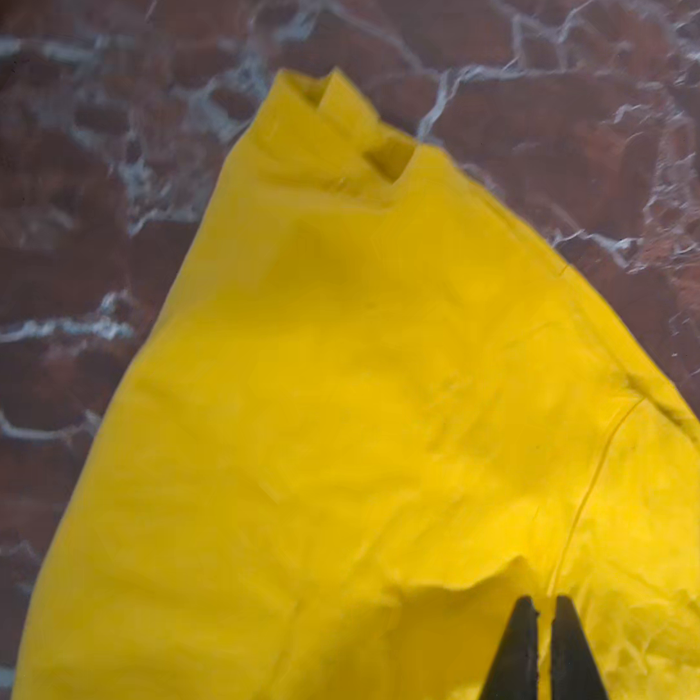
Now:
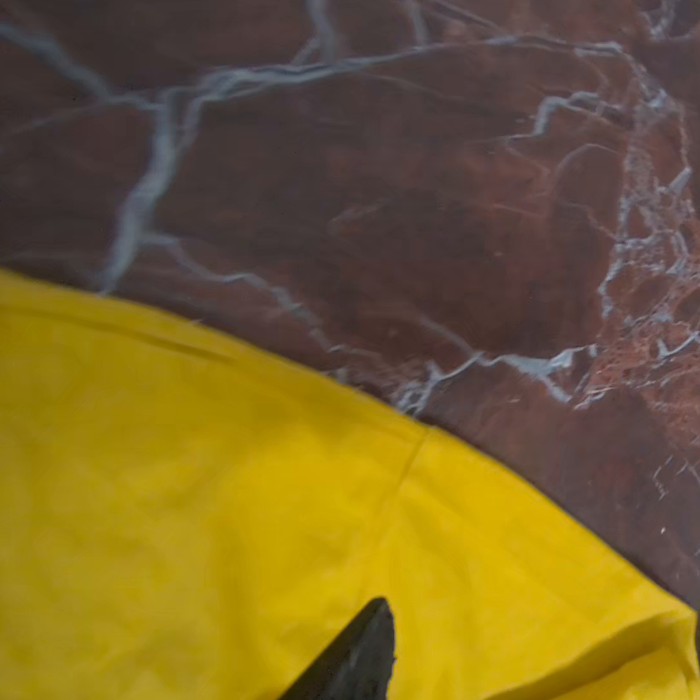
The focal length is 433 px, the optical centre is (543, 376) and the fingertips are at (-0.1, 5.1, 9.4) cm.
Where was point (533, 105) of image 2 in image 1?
[616, 107]
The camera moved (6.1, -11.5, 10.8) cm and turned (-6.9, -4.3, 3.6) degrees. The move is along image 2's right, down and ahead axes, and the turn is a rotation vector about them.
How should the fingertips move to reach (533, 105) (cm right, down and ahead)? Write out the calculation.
In image 1: (616, 107)
Lens distortion: small
Without the rotation = (616, 107) rotated by (6.9, 4.3, -3.6) degrees = (637, 18)
Shift in x = 637 - 533 = 104 px
Pixels from centre = 637 - 543 = 94 px
Depth = (focal length * move right - pixels from centre * move ahead) / shift = (433 * 6.1 - 94 * 10.8) / 104 = (2641.3 - 1015.2) / 104 = 1626.1 / 104 = 15.6 cm
Right of the camera ≈ -0.3 cm
Down from the camera ≈ -9.2 cm
From the fingertips = (right, down, depth) - fingertips = (-0.3, -9.2, 15.6) - (-0.1, 5.1, 9.4) = (-0.2, -14.3, 6.2) cm
Is that point where the fingertips would close? no
